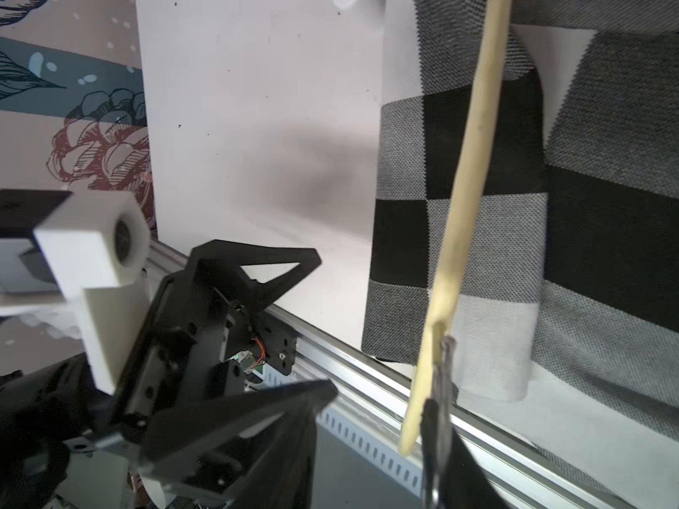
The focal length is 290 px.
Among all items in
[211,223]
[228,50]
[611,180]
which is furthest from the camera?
[211,223]

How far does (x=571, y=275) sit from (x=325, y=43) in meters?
0.289

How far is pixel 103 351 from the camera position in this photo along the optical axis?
14.4 cm

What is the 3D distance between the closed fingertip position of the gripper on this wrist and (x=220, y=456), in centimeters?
9.0

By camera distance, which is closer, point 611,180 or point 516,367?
point 611,180

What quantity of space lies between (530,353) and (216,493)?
0.727 feet

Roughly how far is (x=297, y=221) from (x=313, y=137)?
93 mm

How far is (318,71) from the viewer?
28.9 cm

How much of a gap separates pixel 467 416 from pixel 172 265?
0.522m

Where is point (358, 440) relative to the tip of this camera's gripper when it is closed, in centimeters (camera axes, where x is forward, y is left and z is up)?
(27.8, -1.6, -17.6)

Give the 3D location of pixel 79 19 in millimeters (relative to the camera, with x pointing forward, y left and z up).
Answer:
(451, 376, 320)

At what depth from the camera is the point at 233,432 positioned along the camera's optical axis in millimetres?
131

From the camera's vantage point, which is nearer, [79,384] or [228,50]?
[79,384]

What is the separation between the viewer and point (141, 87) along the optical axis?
1.738 ft

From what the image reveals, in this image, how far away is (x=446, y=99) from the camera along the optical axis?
0.665 ft

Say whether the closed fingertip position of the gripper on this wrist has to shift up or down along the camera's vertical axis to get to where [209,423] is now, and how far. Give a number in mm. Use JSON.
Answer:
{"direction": "down", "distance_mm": 18}

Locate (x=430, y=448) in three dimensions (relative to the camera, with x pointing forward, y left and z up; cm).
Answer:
(7.9, -2.6, -5.1)

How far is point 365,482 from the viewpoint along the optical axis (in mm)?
384

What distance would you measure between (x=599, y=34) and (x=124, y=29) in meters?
0.638

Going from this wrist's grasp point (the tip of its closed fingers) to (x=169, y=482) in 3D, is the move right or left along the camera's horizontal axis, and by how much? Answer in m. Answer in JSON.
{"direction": "left", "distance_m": 0.080}

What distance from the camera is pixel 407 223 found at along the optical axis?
24.5cm

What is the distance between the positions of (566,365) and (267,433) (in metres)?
0.220

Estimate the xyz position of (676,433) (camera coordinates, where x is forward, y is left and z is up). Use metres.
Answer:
(0.170, -0.225, -0.112)

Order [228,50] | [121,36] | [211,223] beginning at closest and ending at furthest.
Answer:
[228,50], [211,223], [121,36]

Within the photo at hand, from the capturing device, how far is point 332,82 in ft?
0.929

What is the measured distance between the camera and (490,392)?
0.219 meters

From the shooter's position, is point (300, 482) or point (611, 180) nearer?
point (300, 482)
